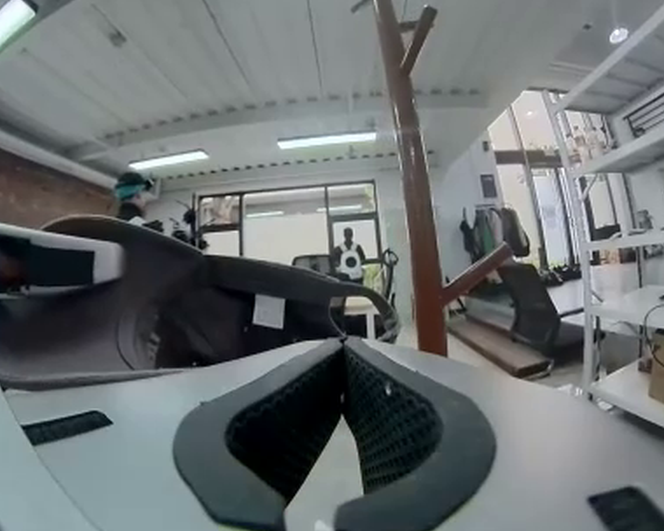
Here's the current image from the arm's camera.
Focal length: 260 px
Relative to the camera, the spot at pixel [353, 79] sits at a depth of 2.107 m.
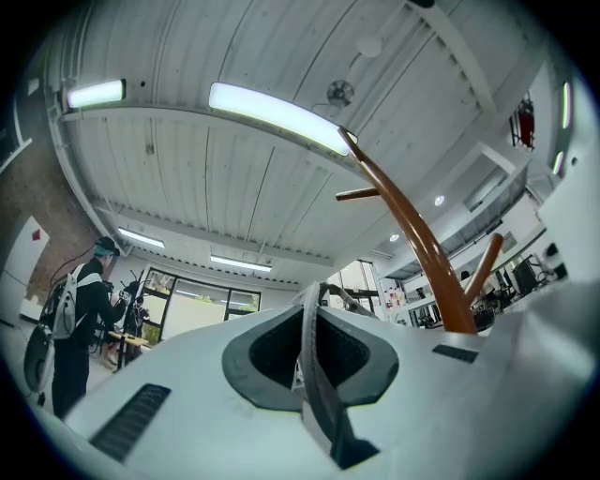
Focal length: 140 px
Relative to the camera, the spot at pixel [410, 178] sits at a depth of 1.509 m.
